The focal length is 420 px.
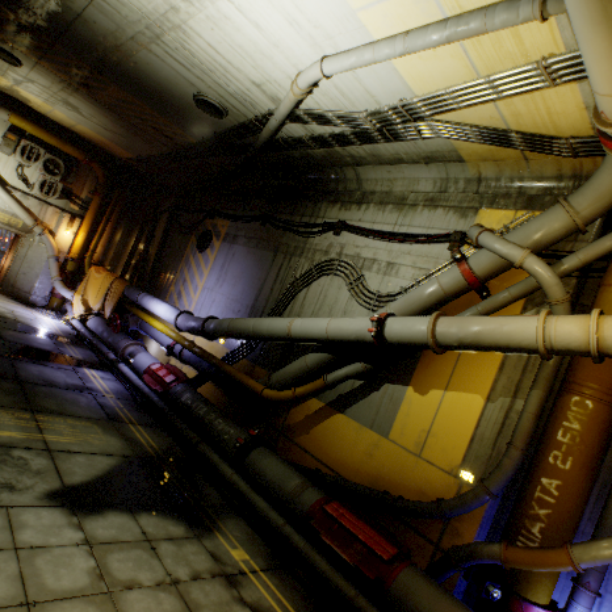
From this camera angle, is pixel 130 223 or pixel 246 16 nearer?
pixel 246 16

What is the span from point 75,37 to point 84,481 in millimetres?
9000

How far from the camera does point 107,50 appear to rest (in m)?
8.92

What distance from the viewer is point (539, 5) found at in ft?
13.7

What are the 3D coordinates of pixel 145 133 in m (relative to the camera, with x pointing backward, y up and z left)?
(-13.36, 5.54, 5.21)

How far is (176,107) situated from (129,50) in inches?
75.6

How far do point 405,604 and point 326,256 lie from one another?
6929 mm

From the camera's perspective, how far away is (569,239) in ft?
21.9

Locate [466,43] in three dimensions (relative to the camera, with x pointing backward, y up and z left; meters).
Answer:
(-5.29, 3.19, -1.94)

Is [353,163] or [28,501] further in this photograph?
[353,163]

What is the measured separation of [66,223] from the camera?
17094 mm

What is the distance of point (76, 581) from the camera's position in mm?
4022

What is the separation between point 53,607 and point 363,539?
12.9 ft

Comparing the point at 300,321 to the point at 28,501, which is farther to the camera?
the point at 300,321

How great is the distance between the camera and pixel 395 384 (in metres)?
7.81

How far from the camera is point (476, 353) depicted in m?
7.04

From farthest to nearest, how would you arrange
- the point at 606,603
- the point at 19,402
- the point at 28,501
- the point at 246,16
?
the point at 19,402, the point at 246,16, the point at 606,603, the point at 28,501

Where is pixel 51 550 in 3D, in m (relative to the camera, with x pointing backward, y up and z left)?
(-4.27, -2.60, 2.70)

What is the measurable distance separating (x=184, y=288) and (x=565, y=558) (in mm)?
12214

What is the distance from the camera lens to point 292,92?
7.26m

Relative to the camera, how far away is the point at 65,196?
17.2 metres

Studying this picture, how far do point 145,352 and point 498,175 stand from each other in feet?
33.8

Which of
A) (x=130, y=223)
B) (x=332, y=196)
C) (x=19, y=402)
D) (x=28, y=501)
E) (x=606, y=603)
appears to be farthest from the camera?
(x=130, y=223)
